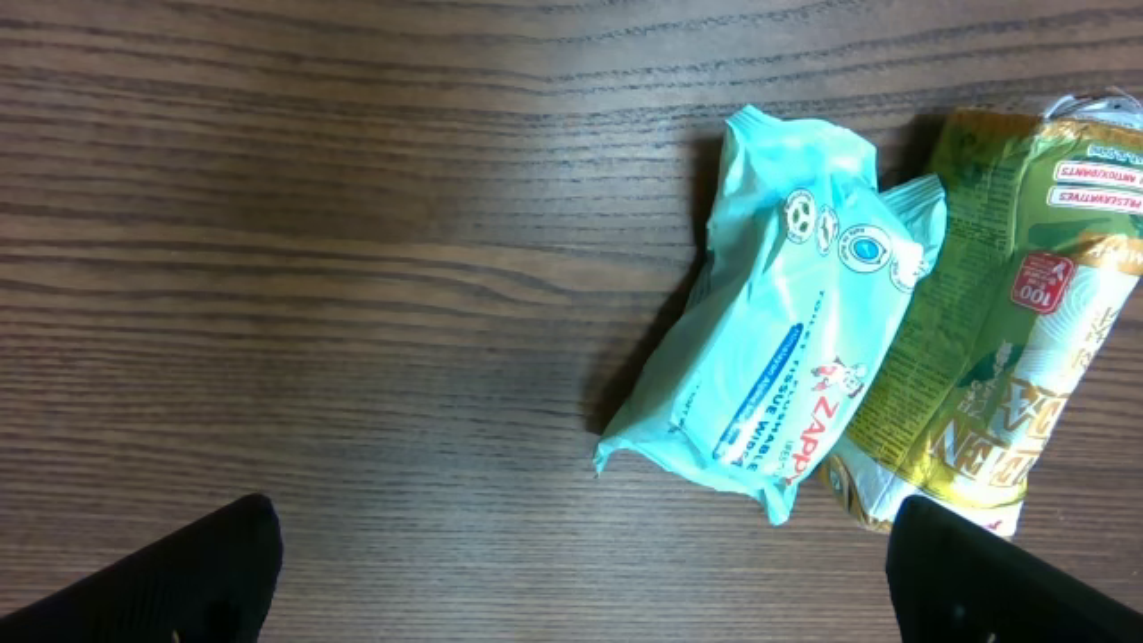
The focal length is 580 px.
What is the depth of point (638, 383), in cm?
19.1
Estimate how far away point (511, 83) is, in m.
0.17
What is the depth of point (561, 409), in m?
0.20
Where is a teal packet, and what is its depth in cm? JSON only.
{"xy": [824, 247], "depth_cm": 16.0}
